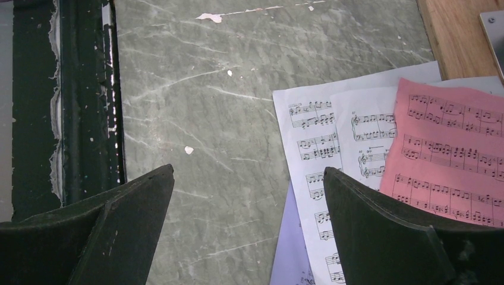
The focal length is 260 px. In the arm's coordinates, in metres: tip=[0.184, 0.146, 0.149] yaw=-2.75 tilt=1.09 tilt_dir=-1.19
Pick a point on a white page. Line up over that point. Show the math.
White page: pixel (310, 139)
Spot straight below the gripper: (248, 186)
Gap right in the picture ≈ 0.071 m
Gap up in the picture ≈ 0.054 m
Picture right, in the arm's axes = (cos(yaw), sin(yaw)) = (cos(-2.75), sin(-2.75)) = (-0.924, -0.382)
Picture up, in the arm's axes = (-sin(yaw), cos(yaw)) = (0.382, -0.924)
Move = gap right × picture right + gap up × picture up = 0.071 × (-0.924, -0.382) + 0.054 × (0.382, -0.924) = (-0.045, -0.077) m
Target = tip + move = (0.184, 0.146) + (-0.045, -0.077) = (0.139, 0.069) m
Distance to move = √((-0.045)² + (-0.077)²) = 0.089 m
Lined up before moving (within 0.02 m)? 0.089 ≥ 0.02, so no
